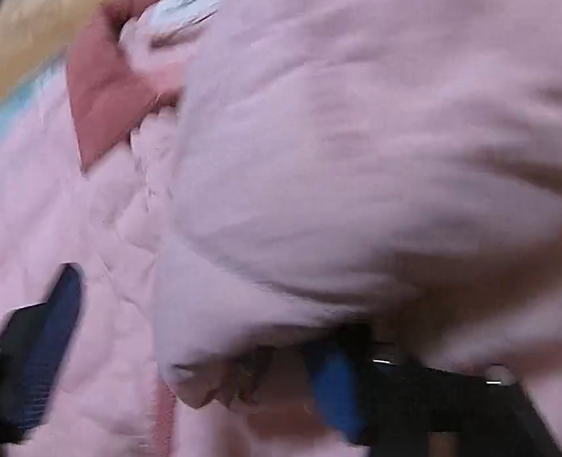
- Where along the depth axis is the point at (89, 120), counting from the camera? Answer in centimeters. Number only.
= 26.0
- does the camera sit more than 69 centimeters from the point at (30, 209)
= No
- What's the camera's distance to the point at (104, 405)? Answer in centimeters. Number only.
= 17.8
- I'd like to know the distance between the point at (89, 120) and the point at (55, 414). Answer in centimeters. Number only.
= 20.3
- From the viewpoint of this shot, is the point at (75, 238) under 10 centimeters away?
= No
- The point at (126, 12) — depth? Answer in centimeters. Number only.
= 31.8
